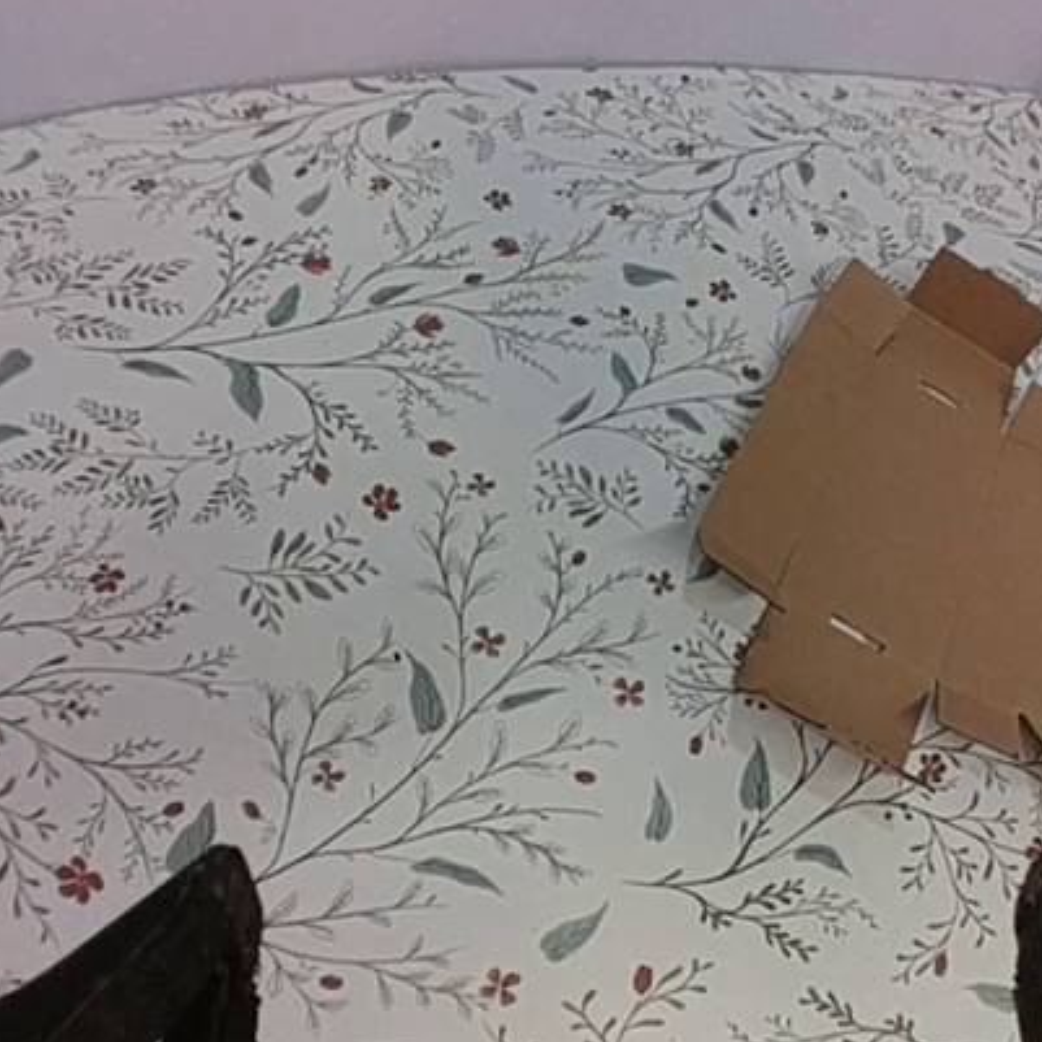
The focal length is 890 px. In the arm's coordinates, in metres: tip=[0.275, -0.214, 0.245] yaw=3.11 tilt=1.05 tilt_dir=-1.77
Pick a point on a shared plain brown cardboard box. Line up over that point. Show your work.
Shared plain brown cardboard box: at (931, 546)
Going straight down, the gripper lands at: (462, 956)
Error right in the picture: about 0.226 m
Error up in the picture: about 0.201 m
Picture right, in the arm's axes = (cos(yaw), sin(yaw)) = (cos(3.11), sin(3.11)) = (-1.000, 0.032)
Picture up, in the arm's axes = (-sin(yaw), cos(yaw)) = (-0.032, -1.000)
Move = error right * picture right + error up * picture up = 0.226 * (-1.000, 0.032) + 0.201 * (-0.032, -1.000) = (-0.232, -0.194) m
Target = tip + move = (0.275, -0.214) + (-0.232, -0.194) = (0.043, -0.408) m
Length of the move = sqrt((-0.232)^2 + (-0.194)^2) = 0.302 m
Lined up before the move (within 0.02 m)? 0.302 >= 0.02, so no
